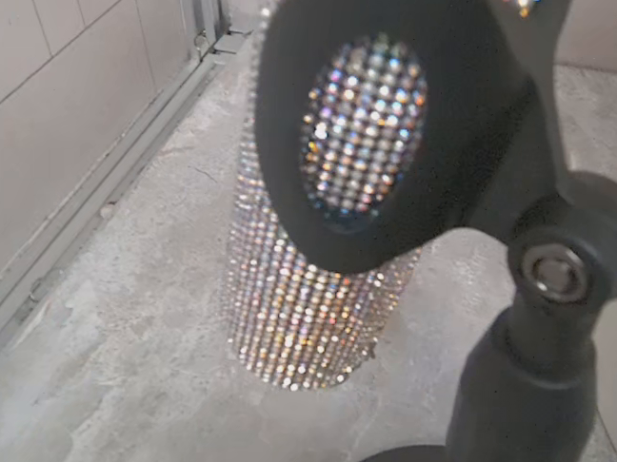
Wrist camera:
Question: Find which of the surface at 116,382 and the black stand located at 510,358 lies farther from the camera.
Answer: the surface at 116,382

